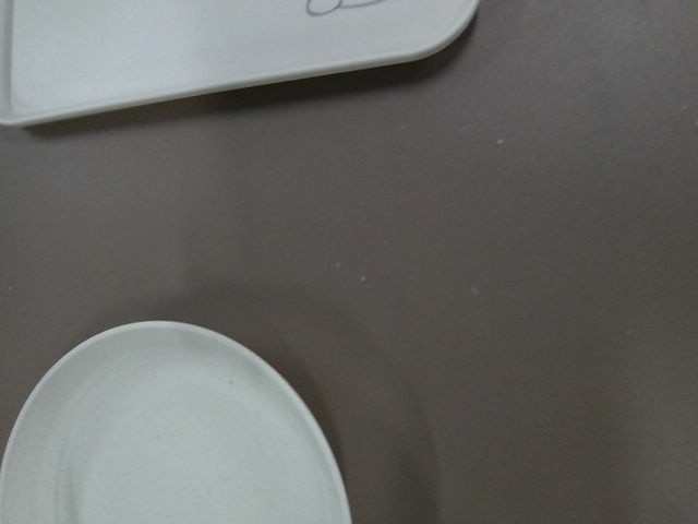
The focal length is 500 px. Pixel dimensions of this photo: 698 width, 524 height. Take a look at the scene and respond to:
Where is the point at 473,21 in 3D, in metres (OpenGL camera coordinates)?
(0.058, 0.113, -0.238)

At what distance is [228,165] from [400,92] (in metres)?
0.10

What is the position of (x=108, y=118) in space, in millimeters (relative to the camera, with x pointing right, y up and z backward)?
(-143, 84, -298)

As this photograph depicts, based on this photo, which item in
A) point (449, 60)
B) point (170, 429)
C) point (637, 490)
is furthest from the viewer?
point (170, 429)

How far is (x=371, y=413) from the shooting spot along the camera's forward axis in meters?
0.24

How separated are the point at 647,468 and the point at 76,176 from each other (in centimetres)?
32.9

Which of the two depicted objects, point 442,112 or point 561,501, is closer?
point 561,501

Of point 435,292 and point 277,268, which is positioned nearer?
point 435,292

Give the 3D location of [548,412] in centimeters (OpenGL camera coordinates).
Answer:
(8.5, -6.5, -21.7)

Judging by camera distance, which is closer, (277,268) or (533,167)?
(533,167)

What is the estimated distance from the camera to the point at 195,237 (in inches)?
10.80

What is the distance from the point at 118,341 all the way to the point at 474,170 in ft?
0.64

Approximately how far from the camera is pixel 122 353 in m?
0.26

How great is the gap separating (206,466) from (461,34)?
0.814ft

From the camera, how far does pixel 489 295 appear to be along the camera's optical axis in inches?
8.97

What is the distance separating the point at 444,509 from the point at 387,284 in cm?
10.4

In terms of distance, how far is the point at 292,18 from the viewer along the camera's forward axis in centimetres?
26.3

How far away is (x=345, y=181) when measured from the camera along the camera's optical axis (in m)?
0.25

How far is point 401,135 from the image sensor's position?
0.24m

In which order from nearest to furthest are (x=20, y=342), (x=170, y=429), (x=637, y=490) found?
(x=637, y=490) < (x=170, y=429) < (x=20, y=342)

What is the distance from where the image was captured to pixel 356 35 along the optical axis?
0.826 ft

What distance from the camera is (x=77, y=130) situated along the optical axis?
30.3 centimetres

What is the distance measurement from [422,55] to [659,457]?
201 mm
